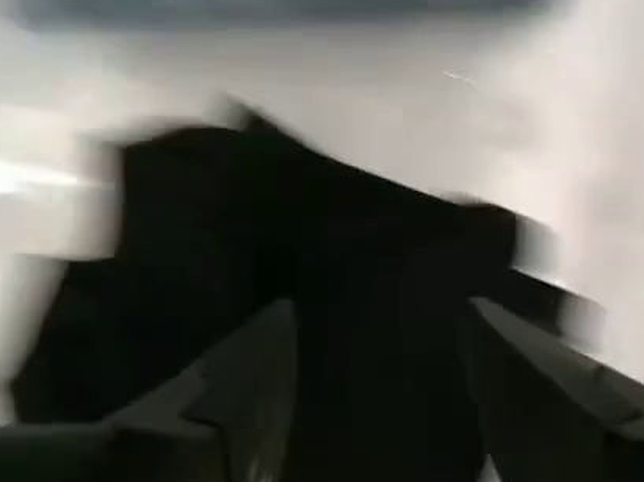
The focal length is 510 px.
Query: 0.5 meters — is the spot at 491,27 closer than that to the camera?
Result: yes
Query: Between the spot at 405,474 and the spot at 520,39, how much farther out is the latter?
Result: 0.032 meters
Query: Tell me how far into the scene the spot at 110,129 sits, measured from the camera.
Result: 0.254 meters
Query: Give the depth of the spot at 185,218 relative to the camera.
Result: 0.240 meters
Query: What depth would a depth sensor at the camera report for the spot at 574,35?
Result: 0.228 meters
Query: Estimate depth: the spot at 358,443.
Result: 0.206 meters
